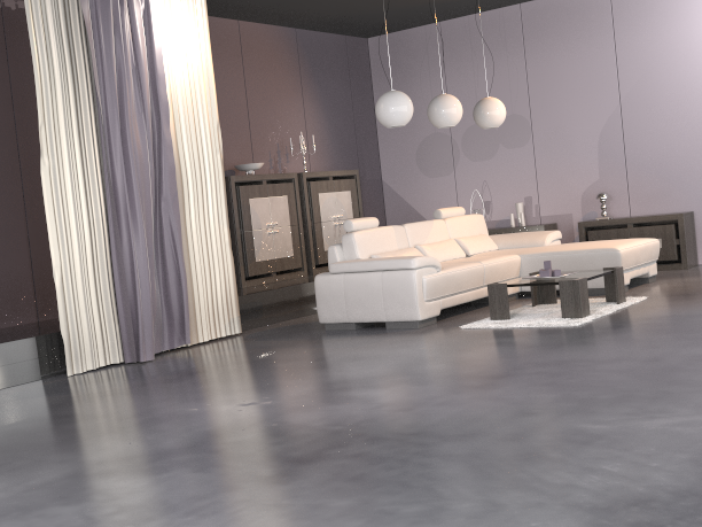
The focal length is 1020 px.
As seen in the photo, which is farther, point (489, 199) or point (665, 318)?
point (489, 199)

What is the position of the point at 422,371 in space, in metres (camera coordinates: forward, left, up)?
(5.67, -0.39, -0.60)

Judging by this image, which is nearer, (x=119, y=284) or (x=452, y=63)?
(x=119, y=284)

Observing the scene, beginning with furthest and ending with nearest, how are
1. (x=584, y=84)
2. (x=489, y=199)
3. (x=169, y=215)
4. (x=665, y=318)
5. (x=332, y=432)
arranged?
(x=489, y=199), (x=584, y=84), (x=169, y=215), (x=665, y=318), (x=332, y=432)

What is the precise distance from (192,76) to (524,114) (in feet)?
15.3

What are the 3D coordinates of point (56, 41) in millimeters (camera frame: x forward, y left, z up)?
(6905, 2033, 1532)

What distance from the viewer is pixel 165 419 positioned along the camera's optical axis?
4960 millimetres

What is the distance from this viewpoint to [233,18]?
1033 centimetres

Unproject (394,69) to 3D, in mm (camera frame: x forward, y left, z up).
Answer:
(12332, -514, 2340)

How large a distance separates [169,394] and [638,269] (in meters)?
4.85

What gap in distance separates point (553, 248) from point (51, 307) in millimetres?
4328

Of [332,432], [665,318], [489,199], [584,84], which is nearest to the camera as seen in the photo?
[332,432]

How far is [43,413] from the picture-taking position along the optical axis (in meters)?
5.46

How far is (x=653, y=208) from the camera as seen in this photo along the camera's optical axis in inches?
426

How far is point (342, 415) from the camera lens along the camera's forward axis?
15.3 feet

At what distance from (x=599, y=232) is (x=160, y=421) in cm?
686

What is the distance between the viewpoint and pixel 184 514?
328 cm

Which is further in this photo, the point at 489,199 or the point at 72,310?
the point at 489,199

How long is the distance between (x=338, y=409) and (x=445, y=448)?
1036mm

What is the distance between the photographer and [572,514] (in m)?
2.94

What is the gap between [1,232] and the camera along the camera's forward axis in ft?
25.7

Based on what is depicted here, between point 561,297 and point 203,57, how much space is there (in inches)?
134

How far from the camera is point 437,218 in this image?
31.4ft
